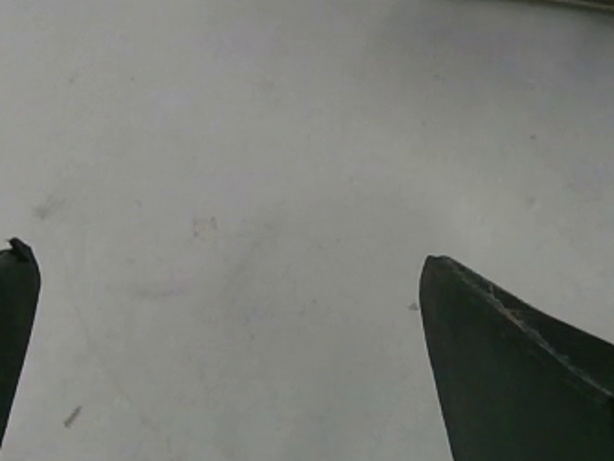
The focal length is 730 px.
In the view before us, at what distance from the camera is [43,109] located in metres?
0.465

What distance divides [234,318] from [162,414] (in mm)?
61

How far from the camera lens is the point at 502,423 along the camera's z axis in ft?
0.348

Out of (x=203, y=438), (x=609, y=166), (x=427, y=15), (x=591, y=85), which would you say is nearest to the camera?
(x=203, y=438)

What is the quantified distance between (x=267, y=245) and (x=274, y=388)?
0.267 feet

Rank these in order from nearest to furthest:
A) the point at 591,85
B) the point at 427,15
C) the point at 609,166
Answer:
the point at 609,166 → the point at 591,85 → the point at 427,15

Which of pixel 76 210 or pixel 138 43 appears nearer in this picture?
pixel 76 210

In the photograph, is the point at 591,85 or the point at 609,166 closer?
the point at 609,166

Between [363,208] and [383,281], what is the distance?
47 millimetres

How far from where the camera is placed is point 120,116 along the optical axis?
458 mm

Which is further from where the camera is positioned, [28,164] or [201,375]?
[28,164]

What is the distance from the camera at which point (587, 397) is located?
8.1cm

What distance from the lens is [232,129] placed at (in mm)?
449

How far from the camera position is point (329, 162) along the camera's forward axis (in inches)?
17.07

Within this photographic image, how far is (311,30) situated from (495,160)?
154 mm

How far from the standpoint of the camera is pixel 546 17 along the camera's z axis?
482 millimetres

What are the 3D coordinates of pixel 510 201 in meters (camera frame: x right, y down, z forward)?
(0.113, -0.017, 0.416)

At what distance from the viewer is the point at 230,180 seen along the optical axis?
43.0 cm

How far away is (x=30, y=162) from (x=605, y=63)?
36.7 cm

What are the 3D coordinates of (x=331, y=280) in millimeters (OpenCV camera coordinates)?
(13, 26, 396)

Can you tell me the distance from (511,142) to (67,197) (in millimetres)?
268

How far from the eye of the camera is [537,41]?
0.472m

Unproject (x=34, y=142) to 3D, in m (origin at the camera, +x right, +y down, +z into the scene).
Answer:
(-0.176, -0.057, 0.451)
